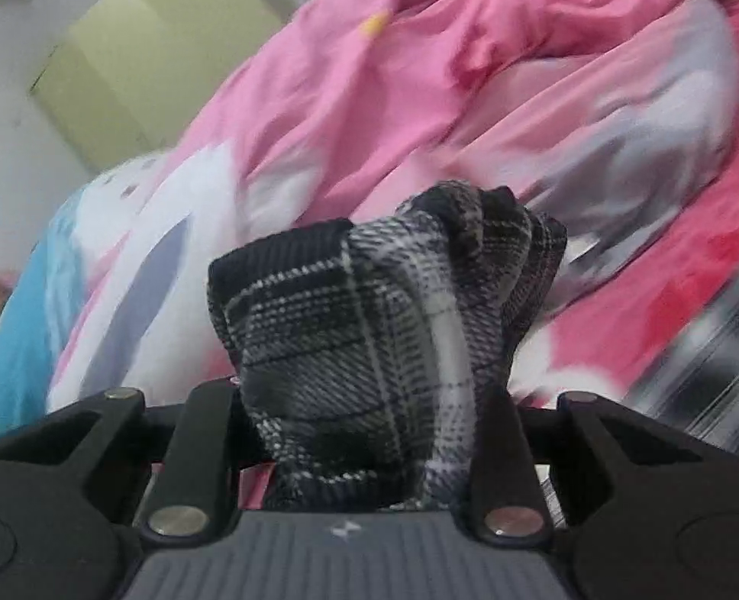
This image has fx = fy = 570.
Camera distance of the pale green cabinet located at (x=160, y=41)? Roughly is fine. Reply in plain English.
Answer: The pale green cabinet located at (x=160, y=41) appears at a camera distance of 1.9 m.
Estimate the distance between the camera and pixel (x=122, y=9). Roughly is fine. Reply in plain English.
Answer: The distance between the lens and pixel (x=122, y=9) is 1.9 m.
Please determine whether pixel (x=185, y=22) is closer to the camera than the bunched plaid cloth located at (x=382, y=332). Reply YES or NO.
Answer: NO
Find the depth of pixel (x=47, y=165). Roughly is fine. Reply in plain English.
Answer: From the viewpoint of this photo, pixel (x=47, y=165) is 2.1 m away.
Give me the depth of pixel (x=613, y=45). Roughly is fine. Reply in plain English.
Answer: The photo places pixel (x=613, y=45) at a depth of 0.6 m.
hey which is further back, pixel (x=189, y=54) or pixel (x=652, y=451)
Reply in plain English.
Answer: In this photo, of pixel (x=189, y=54) and pixel (x=652, y=451), the more distant one is pixel (x=189, y=54).
